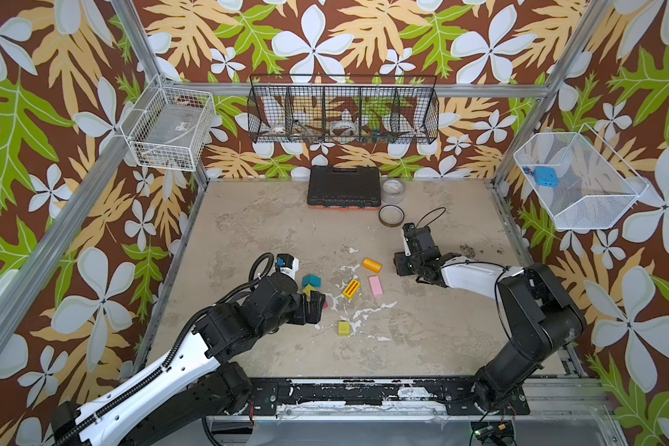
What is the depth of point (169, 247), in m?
1.03
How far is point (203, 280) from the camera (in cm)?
95.1
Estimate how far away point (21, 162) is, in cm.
52.5
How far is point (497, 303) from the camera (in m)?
0.49
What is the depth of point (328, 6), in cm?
78.6
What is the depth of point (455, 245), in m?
1.05
